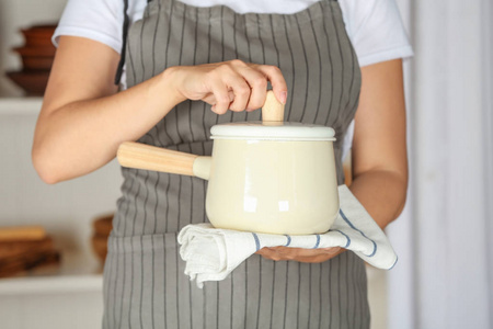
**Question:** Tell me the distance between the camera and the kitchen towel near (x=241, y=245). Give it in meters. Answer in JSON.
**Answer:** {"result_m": 1.1}

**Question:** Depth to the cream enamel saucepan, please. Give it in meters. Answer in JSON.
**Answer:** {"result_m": 1.1}

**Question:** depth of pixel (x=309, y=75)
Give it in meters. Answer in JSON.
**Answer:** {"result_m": 1.6}

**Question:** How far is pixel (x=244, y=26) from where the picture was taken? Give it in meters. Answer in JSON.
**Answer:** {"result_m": 1.6}

